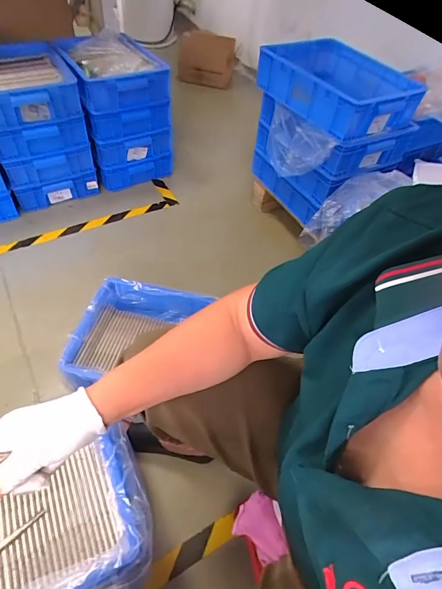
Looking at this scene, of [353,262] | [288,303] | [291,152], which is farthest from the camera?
[291,152]

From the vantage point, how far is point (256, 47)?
96.68 inches

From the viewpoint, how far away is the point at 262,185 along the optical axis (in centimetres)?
131.9

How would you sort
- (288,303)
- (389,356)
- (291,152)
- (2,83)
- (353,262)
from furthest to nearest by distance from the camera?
(2,83) > (291,152) > (288,303) > (353,262) > (389,356)

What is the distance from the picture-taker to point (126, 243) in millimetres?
1357

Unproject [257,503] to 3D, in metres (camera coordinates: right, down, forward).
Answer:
(0.062, 0.348, 0.596)

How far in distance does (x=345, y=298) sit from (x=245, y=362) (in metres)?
0.211

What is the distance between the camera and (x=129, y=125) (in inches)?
49.36

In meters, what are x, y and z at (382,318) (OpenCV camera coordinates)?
(0.102, 0.015, 0.226)

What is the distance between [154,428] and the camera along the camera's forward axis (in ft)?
1.686

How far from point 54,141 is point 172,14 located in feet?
5.872

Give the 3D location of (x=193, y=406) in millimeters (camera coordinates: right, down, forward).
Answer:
(-36, 145, 462)

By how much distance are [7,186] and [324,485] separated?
1.319m

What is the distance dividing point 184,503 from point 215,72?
226.7 centimetres

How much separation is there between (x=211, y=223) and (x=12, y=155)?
2.438 ft

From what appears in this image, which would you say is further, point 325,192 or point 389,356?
point 325,192

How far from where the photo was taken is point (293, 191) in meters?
1.209

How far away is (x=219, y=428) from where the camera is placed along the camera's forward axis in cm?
48.1

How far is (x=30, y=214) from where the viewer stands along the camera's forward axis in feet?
4.123

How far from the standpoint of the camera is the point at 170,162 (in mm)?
1497

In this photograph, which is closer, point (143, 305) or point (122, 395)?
point (122, 395)

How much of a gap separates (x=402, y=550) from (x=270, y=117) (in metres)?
1.168

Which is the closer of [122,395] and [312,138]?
[122,395]
